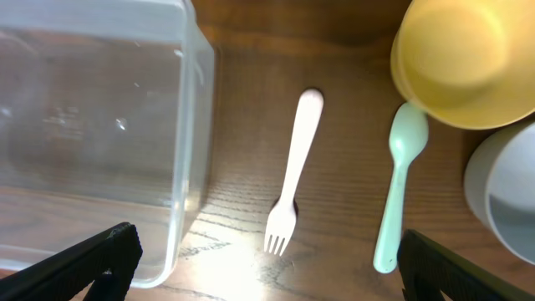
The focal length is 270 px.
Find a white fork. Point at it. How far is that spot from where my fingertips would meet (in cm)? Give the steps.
Where the fingertips would meet: pixel (264, 249), depth ≈ 9.5 cm
White fork: pixel (282, 216), depth ≈ 25.0 cm
Forward = object depth − fingertip depth = 25.0 − 9.5 = 15.5 cm
Right of the fingertips ≈ 1.7 cm
Down from the fingertips ≈ 2.7 cm
Straight-line distance = √(forward² + right² + down²) = √(15.5² + 1.7² + 2.7²) = 15.8 cm
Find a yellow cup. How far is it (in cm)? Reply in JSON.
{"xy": [463, 58], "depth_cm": 23.2}
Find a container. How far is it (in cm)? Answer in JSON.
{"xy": [106, 59], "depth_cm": 25.1}
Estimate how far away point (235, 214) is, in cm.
26.1
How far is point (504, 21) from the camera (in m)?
0.224
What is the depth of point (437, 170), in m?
0.244
